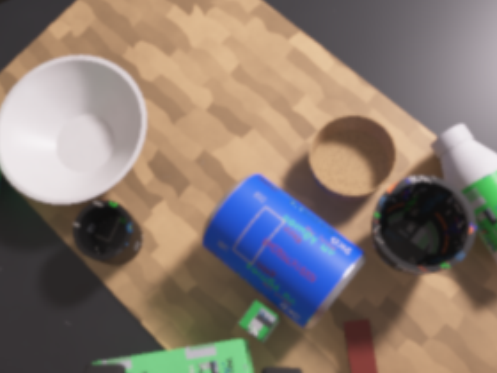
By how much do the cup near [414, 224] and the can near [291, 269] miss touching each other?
0.8 cm
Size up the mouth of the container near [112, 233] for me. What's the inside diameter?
4.2 cm
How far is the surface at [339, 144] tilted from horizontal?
0 deg
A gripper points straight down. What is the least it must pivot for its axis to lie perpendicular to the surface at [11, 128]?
49 deg
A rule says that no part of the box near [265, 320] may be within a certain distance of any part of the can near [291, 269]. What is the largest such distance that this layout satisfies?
0.6 cm
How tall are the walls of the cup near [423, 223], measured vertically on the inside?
6.6 cm
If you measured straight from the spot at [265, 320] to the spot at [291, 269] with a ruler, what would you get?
4.5 cm
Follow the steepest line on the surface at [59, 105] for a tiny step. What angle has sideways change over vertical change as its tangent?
48 deg
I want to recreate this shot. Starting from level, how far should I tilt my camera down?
72 deg
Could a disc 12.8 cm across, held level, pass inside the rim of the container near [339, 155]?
no
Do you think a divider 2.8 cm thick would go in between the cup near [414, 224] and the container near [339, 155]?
no
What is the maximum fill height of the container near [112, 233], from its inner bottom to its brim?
3.5 cm
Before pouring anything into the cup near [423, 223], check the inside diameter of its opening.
6.3 cm
